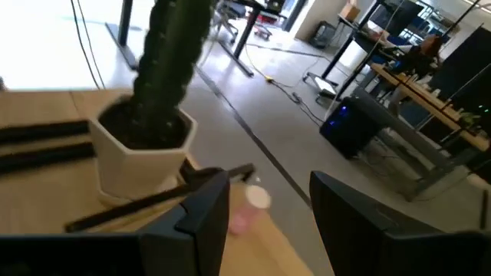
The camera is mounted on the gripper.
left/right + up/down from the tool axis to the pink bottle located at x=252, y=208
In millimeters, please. Left: 9 millimetres, then down: 94 millimetres
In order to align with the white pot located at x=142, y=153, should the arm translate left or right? Left
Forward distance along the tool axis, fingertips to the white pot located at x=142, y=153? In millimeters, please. 180 millimetres
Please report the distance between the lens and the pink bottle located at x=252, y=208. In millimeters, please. 241 millimetres
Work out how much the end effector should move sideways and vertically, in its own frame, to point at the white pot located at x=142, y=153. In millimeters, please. Left: 143 millimetres, then down: 69 millimetres
